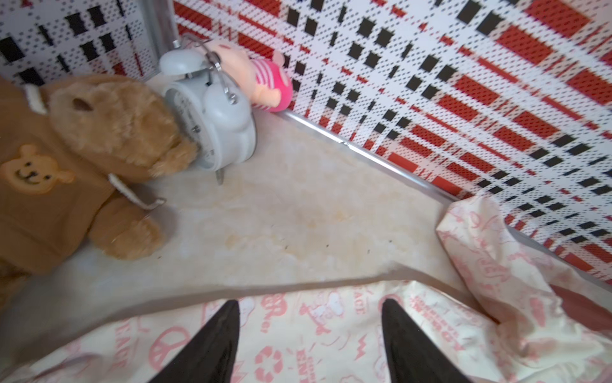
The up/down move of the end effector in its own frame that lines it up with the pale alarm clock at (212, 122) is 1.8 inches up.
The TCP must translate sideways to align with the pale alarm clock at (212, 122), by 3.9 inches left.
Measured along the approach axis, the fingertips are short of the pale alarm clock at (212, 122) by 6.4 inches.
